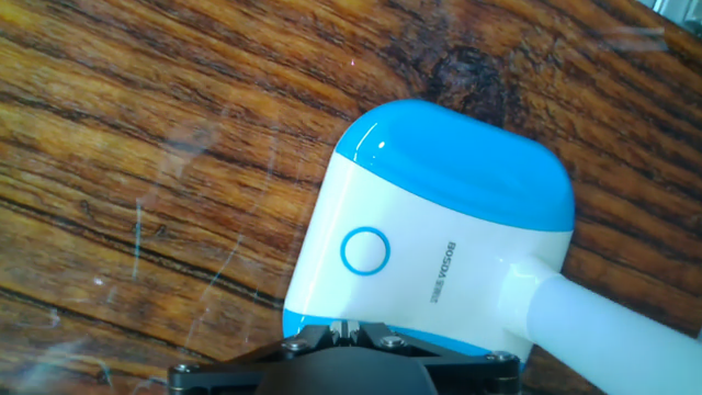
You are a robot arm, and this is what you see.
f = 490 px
> Range to the button at [364, 245] in cm? Roughly is fine. Reply in plain English.
The camera sees the button at [364, 245] at a depth of 26 centimetres.
> Is the breadth of the button at [364, 245] smaller than 5 centimetres? (yes/no)
Yes
